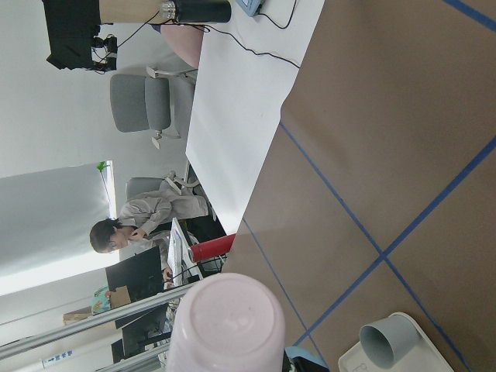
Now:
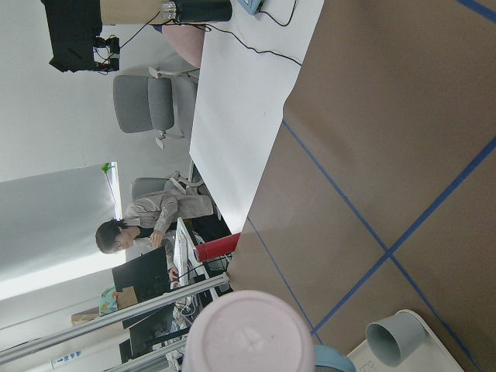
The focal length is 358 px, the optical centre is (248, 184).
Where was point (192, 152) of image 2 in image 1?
[188, 152]
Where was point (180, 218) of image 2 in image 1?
[175, 219]
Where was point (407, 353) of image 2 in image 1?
[400, 355]
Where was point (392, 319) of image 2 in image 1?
[385, 322]
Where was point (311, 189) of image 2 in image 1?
[307, 191]
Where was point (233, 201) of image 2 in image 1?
[229, 202]
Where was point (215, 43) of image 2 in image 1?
[213, 43]
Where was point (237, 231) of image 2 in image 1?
[232, 232]
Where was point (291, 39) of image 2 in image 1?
[289, 42]
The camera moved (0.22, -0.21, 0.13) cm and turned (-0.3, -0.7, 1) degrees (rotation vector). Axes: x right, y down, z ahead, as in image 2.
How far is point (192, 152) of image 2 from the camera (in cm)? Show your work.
Match in image 1: (188, 152)
Lens distortion: small
Corrected for the turn = (188, 152) rotated by (0.3, 0.7, -1) degrees = (192, 151)
Parallax in y = 151 - 152 = -1 px, too small to triangulate
Estimated depth ≈ 180.9 cm
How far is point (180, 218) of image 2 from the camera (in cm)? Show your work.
Match in image 1: (175, 219)
Lens distortion: small
Corrected for the turn = (175, 219) rotated by (0.3, 0.7, -1) degrees = (180, 218)
Parallax in x = 180 - 180 = 0 px, too small to triangulate
Estimated depth ≈ 232.0 cm
